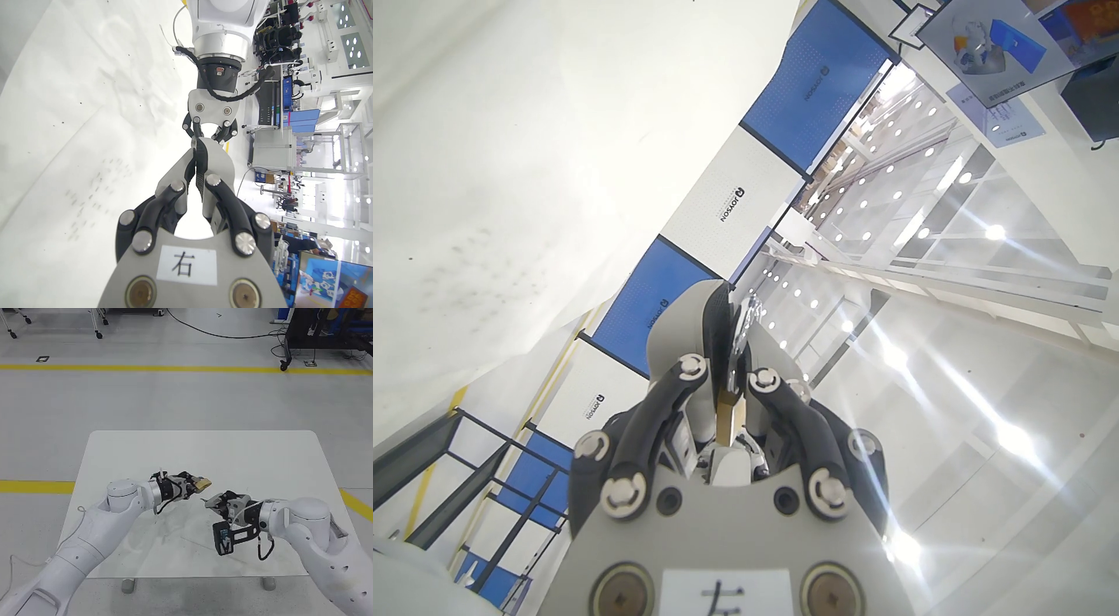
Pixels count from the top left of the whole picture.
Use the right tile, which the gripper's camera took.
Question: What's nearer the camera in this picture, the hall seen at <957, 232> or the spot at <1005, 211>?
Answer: The spot at <1005, 211>.

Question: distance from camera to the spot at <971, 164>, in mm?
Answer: 6796 millimetres.

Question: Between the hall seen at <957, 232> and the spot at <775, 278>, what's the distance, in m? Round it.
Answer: 5.68 metres.

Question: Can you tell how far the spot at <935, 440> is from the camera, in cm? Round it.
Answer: 629 centimetres.

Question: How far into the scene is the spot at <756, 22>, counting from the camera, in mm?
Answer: 292 millimetres.

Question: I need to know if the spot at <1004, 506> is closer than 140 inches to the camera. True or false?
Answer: False.

